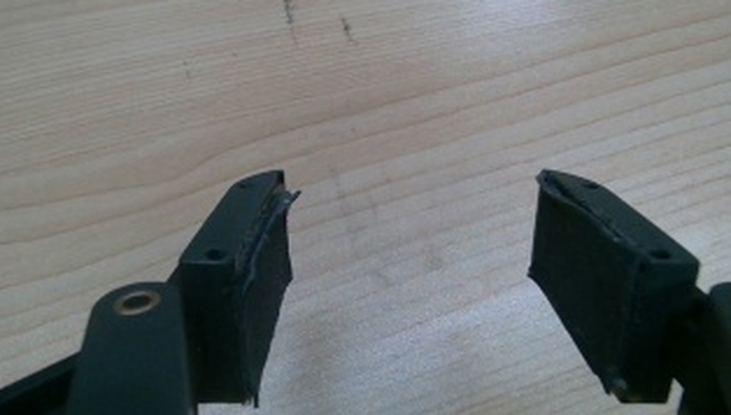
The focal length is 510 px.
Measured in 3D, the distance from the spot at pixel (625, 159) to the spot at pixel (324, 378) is five inches.
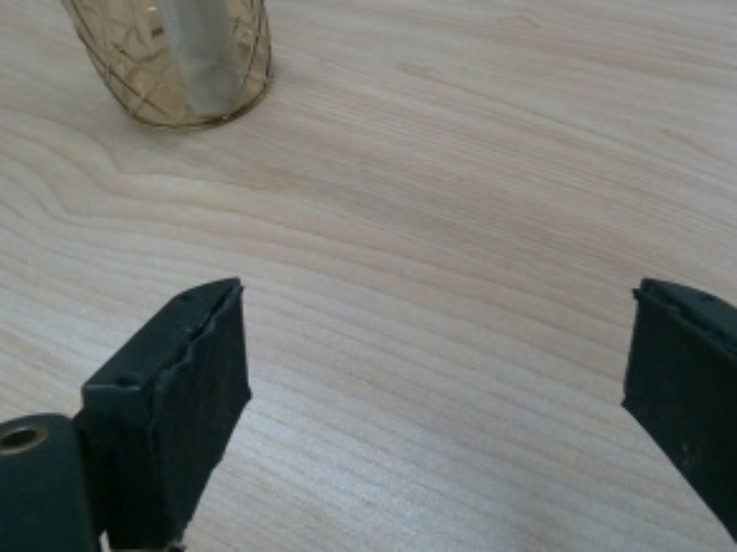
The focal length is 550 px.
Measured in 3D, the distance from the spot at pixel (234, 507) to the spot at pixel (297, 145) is five inches.
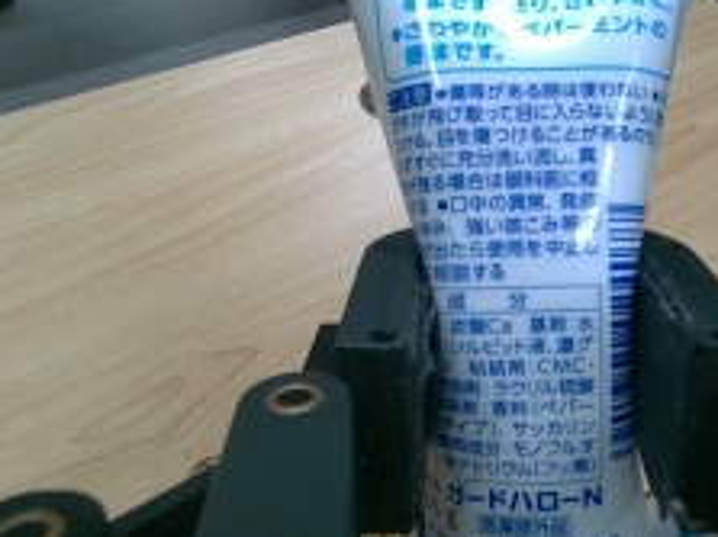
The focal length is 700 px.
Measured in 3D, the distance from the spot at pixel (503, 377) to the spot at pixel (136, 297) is eight inches.
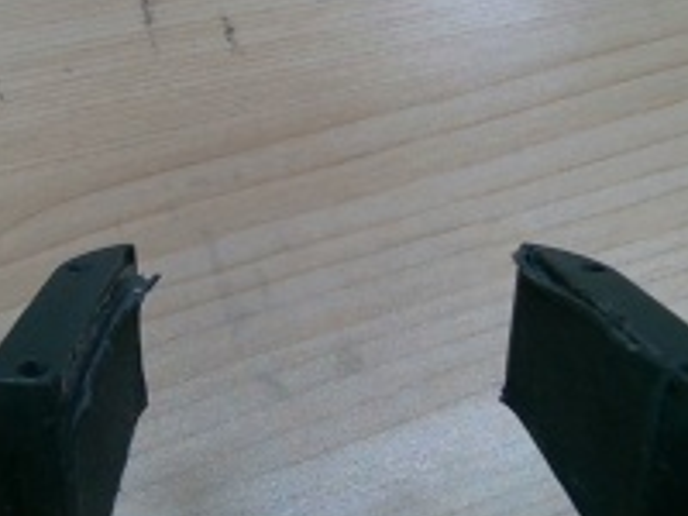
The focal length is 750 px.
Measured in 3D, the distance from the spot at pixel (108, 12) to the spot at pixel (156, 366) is four inches.
